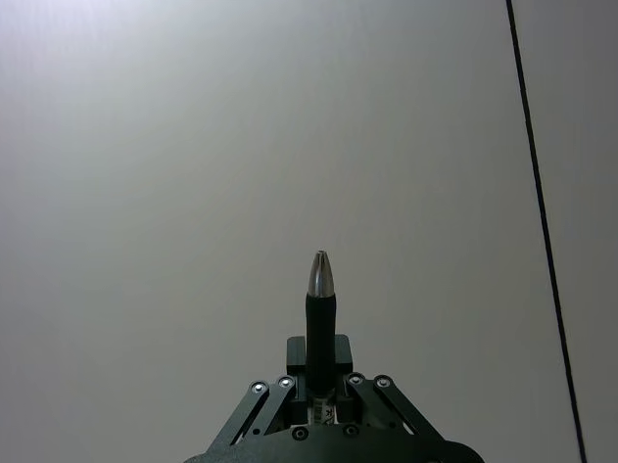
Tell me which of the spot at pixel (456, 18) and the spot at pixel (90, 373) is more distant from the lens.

The spot at pixel (90, 373).

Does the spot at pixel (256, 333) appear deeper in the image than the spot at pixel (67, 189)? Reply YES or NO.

NO.

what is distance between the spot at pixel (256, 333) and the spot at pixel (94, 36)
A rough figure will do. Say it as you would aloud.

Forty centimetres.

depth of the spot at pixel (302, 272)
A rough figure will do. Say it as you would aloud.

Thirty-nine centimetres.

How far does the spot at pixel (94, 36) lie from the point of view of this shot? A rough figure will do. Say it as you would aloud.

Forty-six centimetres.

